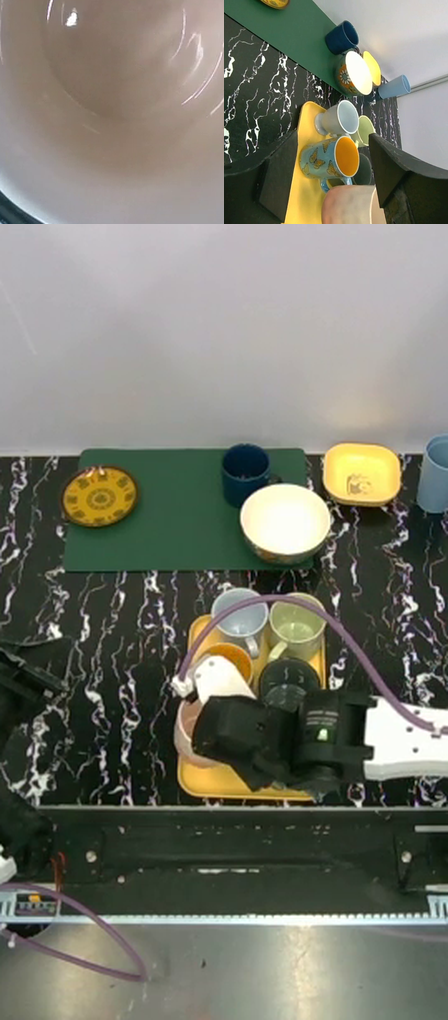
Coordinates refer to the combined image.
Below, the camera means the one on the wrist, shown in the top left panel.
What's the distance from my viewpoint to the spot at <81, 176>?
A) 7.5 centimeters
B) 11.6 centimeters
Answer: B)
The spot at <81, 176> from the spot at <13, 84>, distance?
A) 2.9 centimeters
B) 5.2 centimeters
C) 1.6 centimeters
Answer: A)
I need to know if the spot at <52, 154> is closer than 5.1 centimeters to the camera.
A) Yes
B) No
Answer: B)
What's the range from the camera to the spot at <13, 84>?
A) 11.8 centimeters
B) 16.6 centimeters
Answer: A)
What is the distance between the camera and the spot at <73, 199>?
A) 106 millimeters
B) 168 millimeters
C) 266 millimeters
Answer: A)
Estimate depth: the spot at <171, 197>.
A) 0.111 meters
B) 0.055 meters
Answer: A)
